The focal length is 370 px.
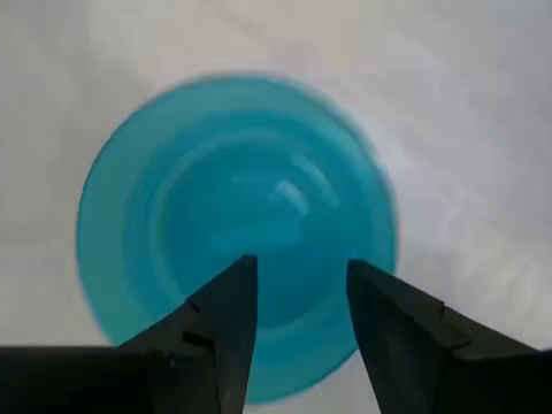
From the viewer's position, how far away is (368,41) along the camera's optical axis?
16.9 cm

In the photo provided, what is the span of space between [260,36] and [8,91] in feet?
0.445

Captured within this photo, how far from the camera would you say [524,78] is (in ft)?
0.523

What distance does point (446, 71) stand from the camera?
0.537 feet

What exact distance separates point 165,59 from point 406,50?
0.373 feet

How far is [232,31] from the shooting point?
178 mm

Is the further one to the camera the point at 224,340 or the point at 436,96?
the point at 436,96

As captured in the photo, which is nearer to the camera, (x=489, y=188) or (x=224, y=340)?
(x=224, y=340)

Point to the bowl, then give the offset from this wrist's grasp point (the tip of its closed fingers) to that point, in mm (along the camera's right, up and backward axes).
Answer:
(236, 230), offset (-25, 9, -50)

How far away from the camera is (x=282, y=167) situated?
0.155 metres

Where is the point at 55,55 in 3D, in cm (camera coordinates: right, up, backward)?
(-11.4, 7.9, -18.9)

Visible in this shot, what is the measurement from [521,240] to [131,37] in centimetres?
20.3

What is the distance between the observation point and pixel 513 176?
15.7 cm

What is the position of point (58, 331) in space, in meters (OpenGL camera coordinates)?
(-0.106, -0.061, -0.177)

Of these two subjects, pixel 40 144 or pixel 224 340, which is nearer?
pixel 224 340

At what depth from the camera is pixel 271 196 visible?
0.514ft

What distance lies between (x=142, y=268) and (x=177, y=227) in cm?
2.2

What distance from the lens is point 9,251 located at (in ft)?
0.604
